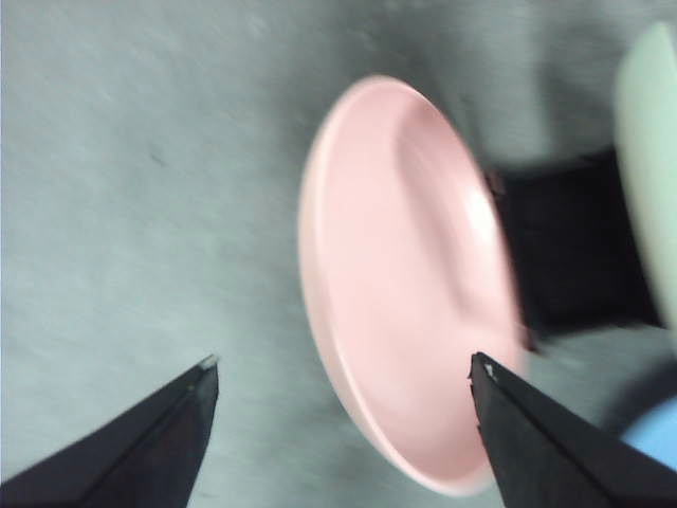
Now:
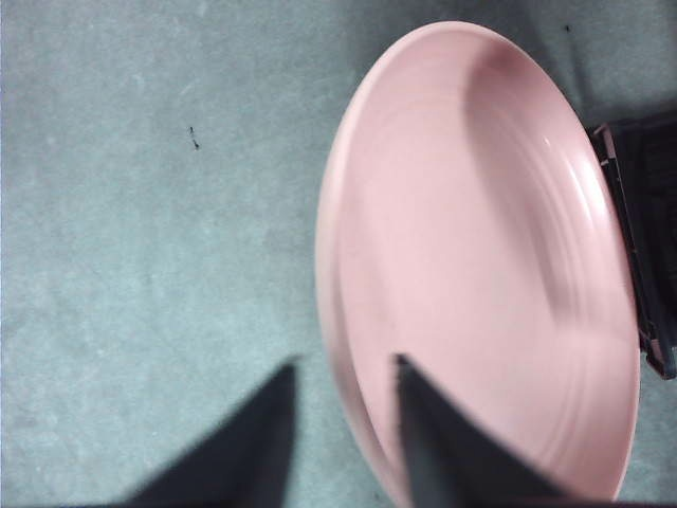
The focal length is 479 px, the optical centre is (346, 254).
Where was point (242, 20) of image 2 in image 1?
[210, 61]
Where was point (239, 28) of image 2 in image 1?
[207, 66]
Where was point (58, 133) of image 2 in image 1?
[23, 142]
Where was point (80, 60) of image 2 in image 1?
[53, 79]
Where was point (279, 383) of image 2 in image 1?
on the gripper
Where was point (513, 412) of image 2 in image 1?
[424, 374]
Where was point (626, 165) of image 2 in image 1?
[508, 196]
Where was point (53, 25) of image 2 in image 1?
[29, 46]
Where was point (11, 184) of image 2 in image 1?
out of view
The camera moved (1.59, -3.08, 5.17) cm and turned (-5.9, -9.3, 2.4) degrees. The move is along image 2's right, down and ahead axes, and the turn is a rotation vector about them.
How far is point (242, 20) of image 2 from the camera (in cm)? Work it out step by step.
In image 1: (210, 61)
Lens distortion: small
Corrected for the turn = (210, 61) rotated by (5.9, 9.3, -2.4) degrees = (278, 13)
Parallax in x = 278 - 242 = 36 px
Pixels from centre = 278 - 346 = -68 px
Depth = (focal length * move right - pixels from centre * move ahead) / parallax = (479 * 1.59 - (-68) * 5.17) / 36 = (761.61 - (-351.56)) / 36 = 1113.17 / 36 = 30.9 cm
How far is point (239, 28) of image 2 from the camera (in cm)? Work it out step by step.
In image 1: (207, 66)
Lens distortion: small
Corrected for the turn = (207, 66) rotated by (5.9, 9.3, -2.4) degrees = (275, 19)
Parallax in x = 275 - 239 = 36 px
Pixels from centre = 275 - 346 = -71 px
Depth = (focal length * move right - pixels from centre * move ahead) / parallax = (479 * 1.59 - (-71) * 5.17) / 36 = (761.61 - (-367.07)) / 36 = 1128.68 / 36 = 31.4 cm
